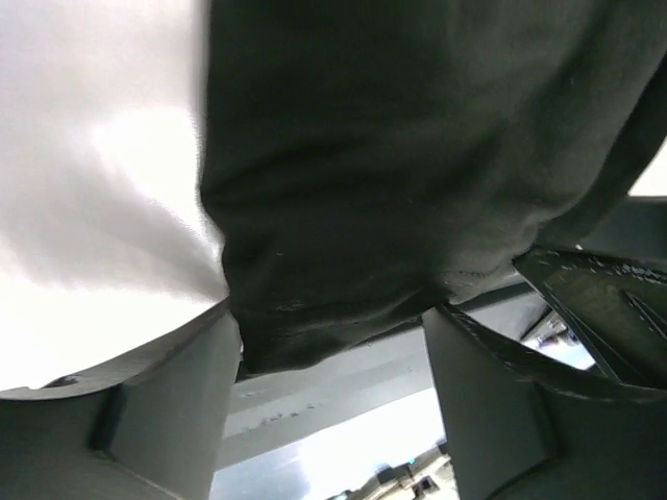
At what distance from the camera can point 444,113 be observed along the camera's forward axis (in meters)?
0.10

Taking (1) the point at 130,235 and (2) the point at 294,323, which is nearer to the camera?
(1) the point at 130,235

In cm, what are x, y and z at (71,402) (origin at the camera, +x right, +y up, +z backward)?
(-3.4, -1.8, -5.4)

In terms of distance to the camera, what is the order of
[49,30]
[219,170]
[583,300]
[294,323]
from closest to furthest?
[49,30]
[219,170]
[294,323]
[583,300]

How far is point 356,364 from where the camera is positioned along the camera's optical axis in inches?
9.36

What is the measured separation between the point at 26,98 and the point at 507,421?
0.346 feet

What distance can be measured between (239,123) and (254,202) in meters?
0.02

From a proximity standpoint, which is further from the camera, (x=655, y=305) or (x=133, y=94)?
(x=655, y=305)

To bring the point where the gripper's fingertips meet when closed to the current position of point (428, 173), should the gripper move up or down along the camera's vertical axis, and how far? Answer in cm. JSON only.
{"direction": "up", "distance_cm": 4.2}

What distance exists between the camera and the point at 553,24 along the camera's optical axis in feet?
0.31

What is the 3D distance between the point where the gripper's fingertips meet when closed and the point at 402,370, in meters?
0.15

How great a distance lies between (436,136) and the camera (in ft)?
0.34

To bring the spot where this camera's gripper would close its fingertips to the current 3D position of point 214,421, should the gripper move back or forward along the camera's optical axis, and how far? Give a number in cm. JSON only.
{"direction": "back", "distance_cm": 3.8}

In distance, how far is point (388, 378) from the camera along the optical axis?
0.28m

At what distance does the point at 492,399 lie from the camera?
0.08m

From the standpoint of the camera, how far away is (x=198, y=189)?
0.333ft

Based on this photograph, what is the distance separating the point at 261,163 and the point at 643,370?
0.507 ft

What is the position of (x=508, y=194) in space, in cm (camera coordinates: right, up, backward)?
(5.7, 2.2, -12.8)

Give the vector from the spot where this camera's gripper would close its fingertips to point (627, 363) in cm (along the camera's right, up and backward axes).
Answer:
(11.5, -2.0, -0.1)

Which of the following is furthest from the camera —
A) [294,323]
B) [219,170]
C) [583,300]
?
[583,300]

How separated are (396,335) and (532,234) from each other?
100 mm

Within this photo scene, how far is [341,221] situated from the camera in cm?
11.3

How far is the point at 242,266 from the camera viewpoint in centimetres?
11.9

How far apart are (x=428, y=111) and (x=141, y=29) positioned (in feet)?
0.21

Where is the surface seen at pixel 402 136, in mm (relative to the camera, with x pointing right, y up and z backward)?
(18, 32, -101)

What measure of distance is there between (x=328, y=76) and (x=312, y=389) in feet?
0.65

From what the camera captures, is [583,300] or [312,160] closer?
[312,160]
